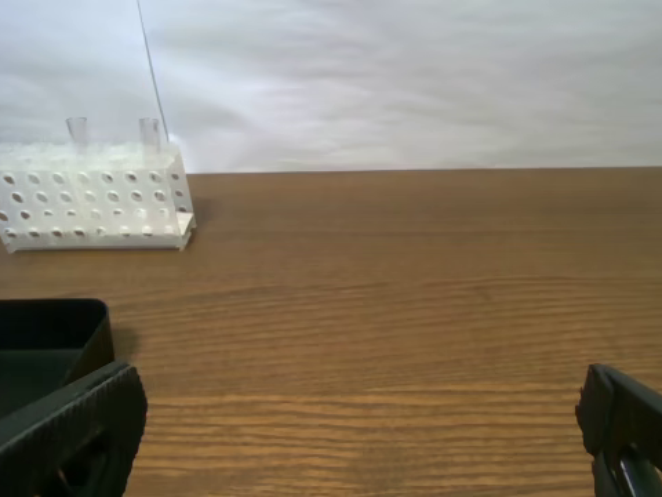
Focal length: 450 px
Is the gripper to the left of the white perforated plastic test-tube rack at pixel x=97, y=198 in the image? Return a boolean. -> false
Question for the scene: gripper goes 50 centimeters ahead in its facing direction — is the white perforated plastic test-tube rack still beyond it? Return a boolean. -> false
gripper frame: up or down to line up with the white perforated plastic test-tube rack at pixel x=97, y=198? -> down
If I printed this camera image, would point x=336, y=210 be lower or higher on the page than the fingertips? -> higher
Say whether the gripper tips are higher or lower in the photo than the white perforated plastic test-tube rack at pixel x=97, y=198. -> lower
